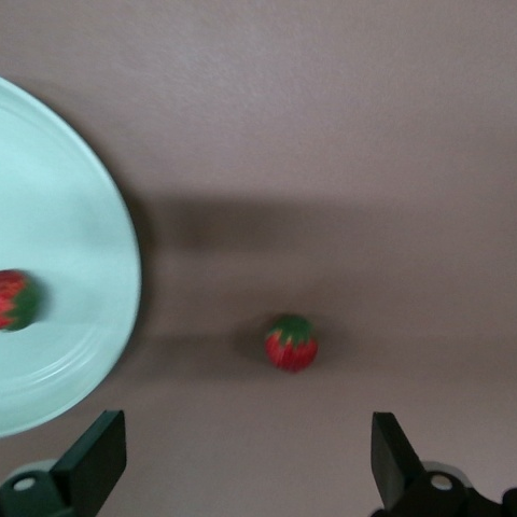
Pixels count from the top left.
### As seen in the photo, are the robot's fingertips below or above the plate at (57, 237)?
below

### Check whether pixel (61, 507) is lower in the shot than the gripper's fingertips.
yes

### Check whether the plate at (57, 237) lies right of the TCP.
no

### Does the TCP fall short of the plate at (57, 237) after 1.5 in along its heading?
yes

